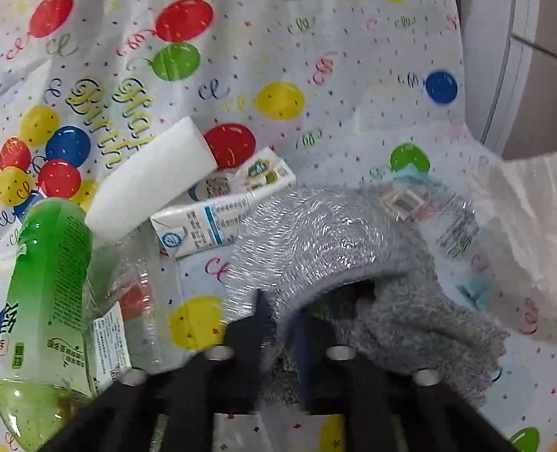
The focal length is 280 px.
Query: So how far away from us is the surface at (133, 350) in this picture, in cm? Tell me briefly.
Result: Depth: 15.4cm.
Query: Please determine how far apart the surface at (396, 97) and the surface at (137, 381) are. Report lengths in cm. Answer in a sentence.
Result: I get 32.2cm.
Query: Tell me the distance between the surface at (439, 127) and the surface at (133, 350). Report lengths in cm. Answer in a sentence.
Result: That's roughly 38.2cm.
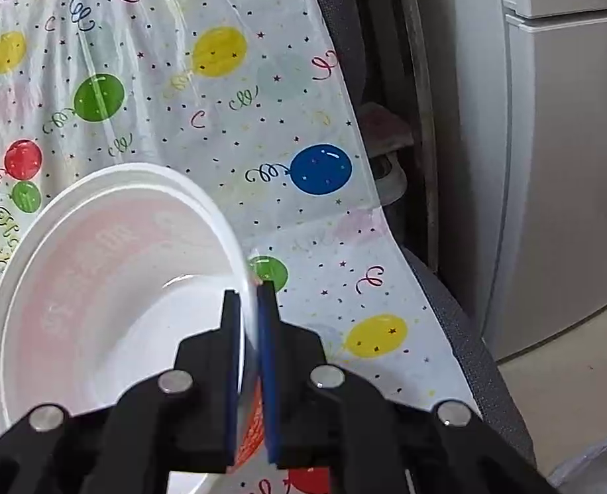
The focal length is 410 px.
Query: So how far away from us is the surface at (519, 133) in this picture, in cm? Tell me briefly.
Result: Depth: 39.5cm.
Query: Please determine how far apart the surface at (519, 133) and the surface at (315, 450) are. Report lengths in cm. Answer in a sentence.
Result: I get 43.2cm.
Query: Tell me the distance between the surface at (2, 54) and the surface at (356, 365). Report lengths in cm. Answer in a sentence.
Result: That's roughly 42.0cm.
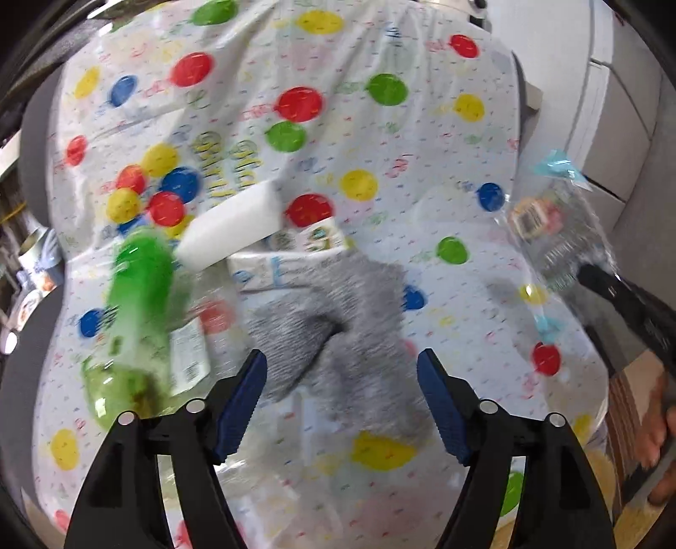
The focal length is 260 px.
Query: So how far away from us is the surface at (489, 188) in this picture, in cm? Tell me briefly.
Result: Depth: 31.6cm.
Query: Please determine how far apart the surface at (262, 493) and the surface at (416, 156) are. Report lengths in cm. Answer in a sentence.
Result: I get 36.3cm.
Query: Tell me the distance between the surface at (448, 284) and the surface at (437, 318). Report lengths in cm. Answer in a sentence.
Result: That's roughly 5.8cm.
